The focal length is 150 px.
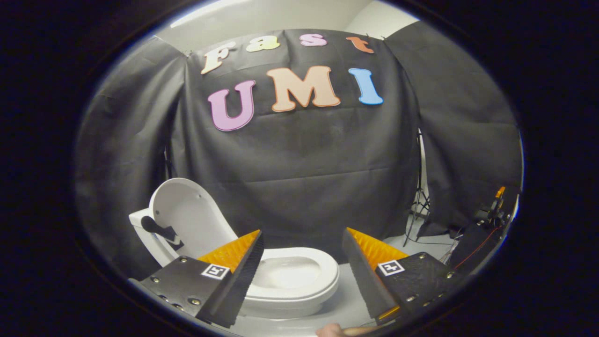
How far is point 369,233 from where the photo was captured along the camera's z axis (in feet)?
2.720

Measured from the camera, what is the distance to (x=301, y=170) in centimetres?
78.3

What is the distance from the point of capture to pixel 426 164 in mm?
810

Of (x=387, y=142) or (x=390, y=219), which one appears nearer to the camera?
(x=387, y=142)

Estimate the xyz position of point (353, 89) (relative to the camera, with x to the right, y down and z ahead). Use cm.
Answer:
(29.7, -58.3, 74.5)

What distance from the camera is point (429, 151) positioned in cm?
78.2

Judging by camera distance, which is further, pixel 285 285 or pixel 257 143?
pixel 257 143

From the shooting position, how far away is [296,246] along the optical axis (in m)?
0.807

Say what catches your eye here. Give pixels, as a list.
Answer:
- white toilet (299,285)
- seat ring (323,271)
- floor (348,304)

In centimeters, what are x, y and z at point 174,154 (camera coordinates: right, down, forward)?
(-73.8, -13.1, 64.2)

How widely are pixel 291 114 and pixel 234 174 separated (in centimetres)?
48.2

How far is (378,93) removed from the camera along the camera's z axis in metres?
0.747

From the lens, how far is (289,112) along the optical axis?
75.2 centimetres

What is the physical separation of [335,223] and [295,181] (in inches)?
13.84

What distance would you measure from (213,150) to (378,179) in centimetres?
95.3

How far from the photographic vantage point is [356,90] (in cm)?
74.6

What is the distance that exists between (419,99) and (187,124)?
157.4 centimetres
